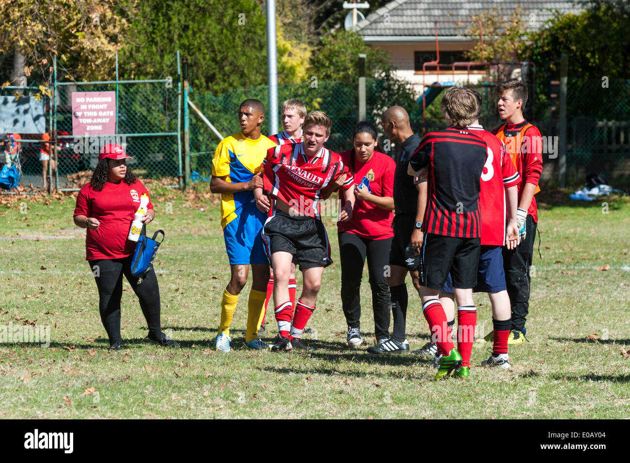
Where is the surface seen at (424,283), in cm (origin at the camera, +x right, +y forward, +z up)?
(79, 554, -37)

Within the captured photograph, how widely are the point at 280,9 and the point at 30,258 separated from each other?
25.8 metres

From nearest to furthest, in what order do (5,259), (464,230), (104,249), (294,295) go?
(464,230) < (104,249) < (294,295) < (5,259)

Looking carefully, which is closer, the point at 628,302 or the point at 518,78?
the point at 628,302

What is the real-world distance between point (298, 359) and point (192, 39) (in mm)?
15205

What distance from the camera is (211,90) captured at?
2034cm

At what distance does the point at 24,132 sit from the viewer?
16984mm

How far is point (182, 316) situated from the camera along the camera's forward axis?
8352 millimetres

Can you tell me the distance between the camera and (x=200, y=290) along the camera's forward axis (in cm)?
967

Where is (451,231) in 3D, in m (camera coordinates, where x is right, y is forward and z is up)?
(0.97, 5.44, 0.00)

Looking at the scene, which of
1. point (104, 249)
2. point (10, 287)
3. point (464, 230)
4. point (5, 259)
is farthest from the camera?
point (5, 259)

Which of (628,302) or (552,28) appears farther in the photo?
(552,28)

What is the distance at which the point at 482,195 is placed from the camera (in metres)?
5.74

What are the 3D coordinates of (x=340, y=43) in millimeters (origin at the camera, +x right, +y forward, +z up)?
(853, 25750, 6301)

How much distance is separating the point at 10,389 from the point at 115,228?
1702 millimetres

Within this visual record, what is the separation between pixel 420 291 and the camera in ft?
18.6

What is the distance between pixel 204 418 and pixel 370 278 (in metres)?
2.78

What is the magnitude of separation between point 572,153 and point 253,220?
15.4 metres

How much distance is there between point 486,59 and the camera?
93.8 feet

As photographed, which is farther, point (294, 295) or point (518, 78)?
point (518, 78)

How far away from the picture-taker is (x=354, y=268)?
22.6 feet

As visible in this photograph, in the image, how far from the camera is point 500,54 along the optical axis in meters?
27.7

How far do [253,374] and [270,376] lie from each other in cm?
15
